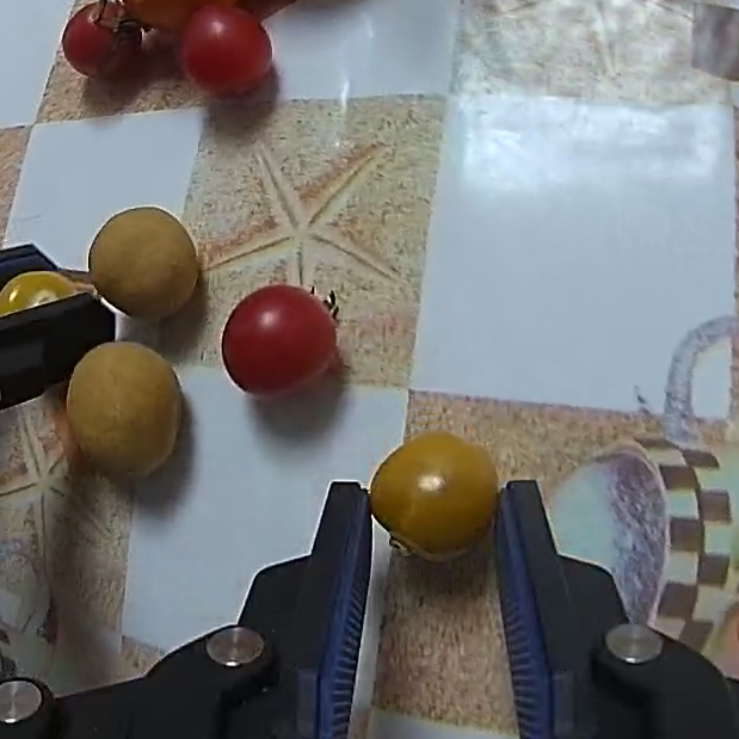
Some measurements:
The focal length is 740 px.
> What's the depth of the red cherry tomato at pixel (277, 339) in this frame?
Roughly 13.6 cm from the viewpoint.
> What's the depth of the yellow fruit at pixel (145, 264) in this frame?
Roughly 14.6 cm from the viewpoint.
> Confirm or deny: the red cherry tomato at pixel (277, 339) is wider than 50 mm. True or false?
False
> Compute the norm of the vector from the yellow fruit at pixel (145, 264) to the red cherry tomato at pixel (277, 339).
It's about 3.6 cm.
